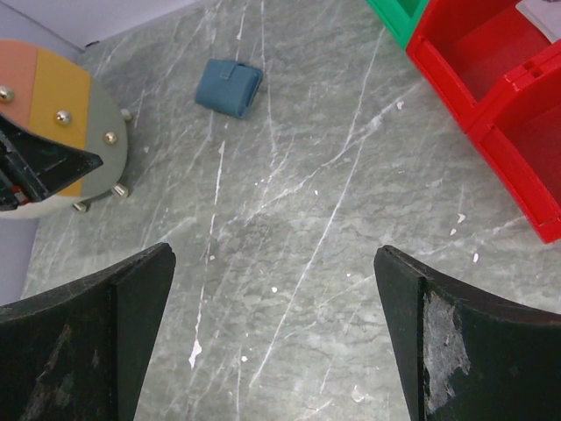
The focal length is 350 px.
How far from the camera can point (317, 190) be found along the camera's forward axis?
0.428 meters

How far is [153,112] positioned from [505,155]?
0.559 meters

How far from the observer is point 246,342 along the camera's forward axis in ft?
1.418

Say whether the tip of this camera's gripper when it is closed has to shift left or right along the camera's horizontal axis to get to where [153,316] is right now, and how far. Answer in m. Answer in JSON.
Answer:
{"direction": "left", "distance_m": 0.046}

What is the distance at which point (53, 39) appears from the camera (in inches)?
31.66

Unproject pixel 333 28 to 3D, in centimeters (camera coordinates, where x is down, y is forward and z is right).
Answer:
(-24.5, 46.8, 6.3)

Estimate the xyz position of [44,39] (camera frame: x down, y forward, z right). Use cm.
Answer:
(-38.8, 78.7, -56.0)

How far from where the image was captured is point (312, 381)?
0.381 meters

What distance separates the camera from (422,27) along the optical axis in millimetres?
343

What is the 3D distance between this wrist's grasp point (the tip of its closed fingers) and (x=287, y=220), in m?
0.291

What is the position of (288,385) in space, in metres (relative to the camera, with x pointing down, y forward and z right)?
(0.204, 0.393, 0.002)

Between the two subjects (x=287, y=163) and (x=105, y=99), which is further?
(x=105, y=99)

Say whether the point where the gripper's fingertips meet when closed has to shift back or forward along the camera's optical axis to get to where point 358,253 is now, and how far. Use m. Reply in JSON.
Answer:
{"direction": "forward", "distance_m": 0.237}

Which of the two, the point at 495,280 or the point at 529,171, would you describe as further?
the point at 495,280

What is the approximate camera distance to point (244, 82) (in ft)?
1.625

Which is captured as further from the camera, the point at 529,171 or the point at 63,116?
the point at 63,116

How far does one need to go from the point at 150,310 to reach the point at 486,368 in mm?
106

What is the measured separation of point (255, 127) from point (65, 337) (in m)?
0.447

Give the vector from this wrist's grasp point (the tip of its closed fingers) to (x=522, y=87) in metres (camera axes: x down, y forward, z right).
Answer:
(-0.112, 0.119, 0.189)

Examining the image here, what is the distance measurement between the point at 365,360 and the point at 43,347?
343 mm

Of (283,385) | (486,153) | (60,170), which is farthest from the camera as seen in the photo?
(283,385)

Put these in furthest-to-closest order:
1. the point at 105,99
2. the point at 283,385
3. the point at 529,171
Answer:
the point at 105,99
the point at 283,385
the point at 529,171

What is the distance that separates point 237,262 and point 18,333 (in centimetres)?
40.4

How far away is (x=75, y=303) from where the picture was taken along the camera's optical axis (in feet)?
0.272

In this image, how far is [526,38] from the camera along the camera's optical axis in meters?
0.345

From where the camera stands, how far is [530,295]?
0.302 metres

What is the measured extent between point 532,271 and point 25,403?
36.1cm
